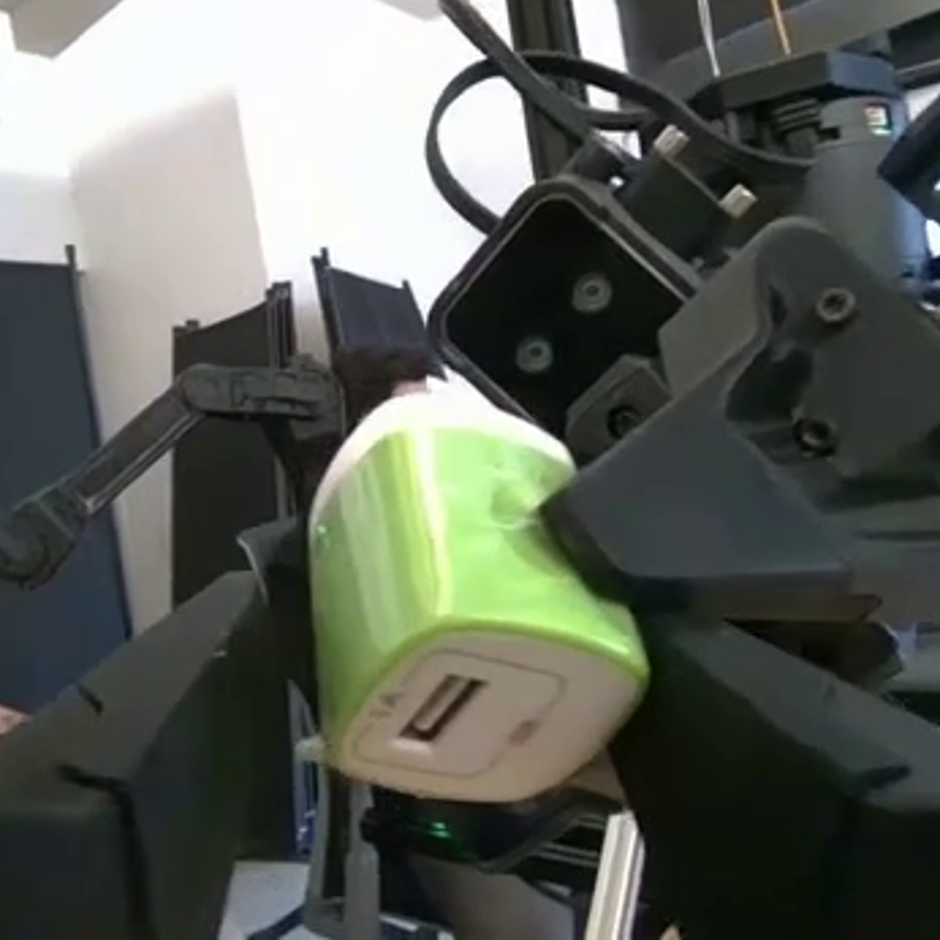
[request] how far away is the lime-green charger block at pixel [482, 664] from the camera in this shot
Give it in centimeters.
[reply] 8.8 centimetres
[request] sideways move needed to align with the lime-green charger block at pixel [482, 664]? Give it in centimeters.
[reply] 0.2 centimetres to the right
